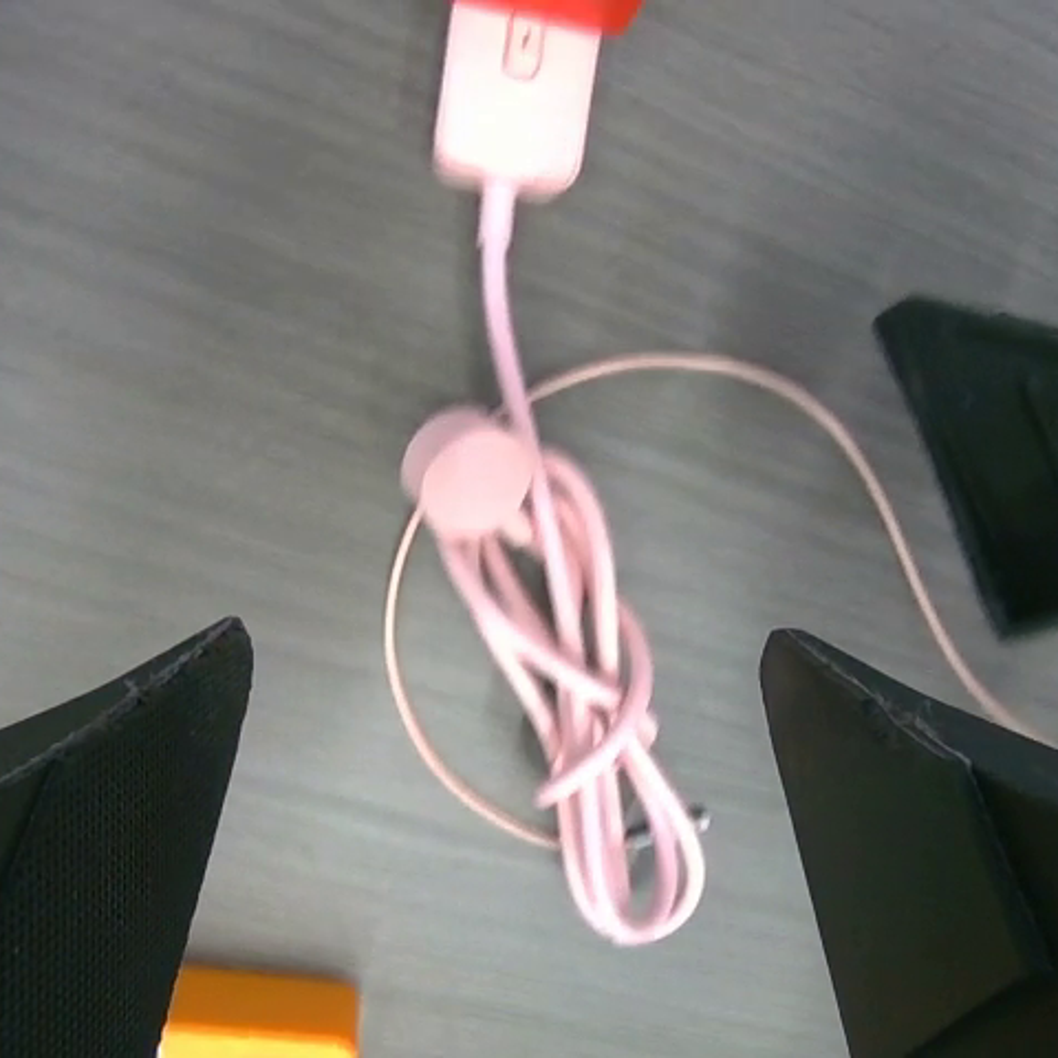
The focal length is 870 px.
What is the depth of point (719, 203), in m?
0.293
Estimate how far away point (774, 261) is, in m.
0.299
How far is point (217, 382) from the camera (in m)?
0.272
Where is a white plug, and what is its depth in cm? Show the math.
Pixel: (519, 71)
Endpoints: (442, 91), (589, 112)
Size in the image = √((589 - 442)² + (112 - 91)²) = 148 px
True size ≈ 4.3 cm
Depth = focal length × true size / size in the image = 870 × 4.3 / 148 = 25.3 cm
